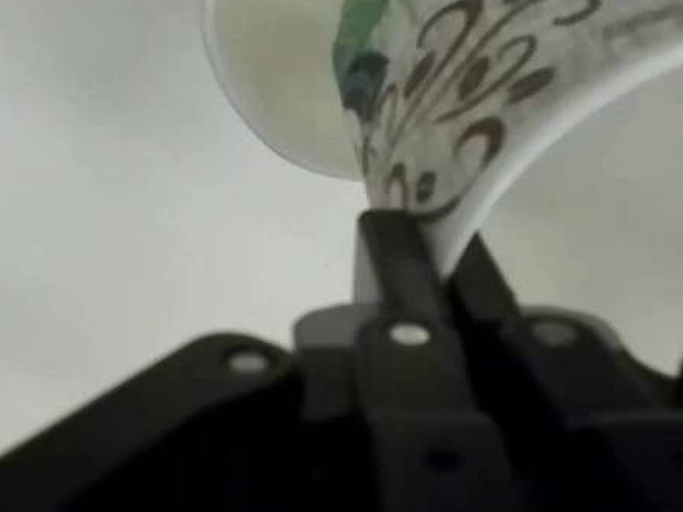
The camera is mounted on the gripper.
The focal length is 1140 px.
The distance between the lens and the spot at x=312, y=0 is twenty-five centimetres.
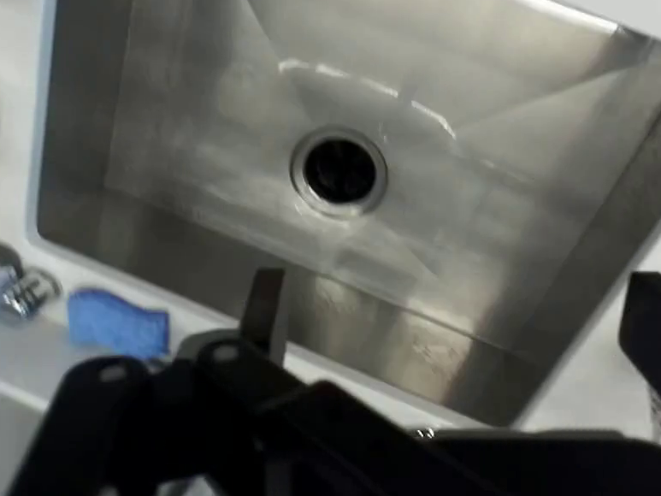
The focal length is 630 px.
The distance between the lens and the spot at x=660, y=104 is sixty-two centimetres.
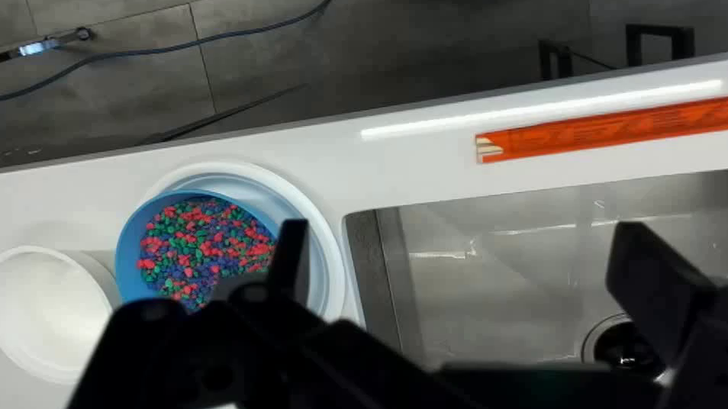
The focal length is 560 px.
The distance between the lens and the spot at x=143, y=85 is one hundred forty-nine centimetres.
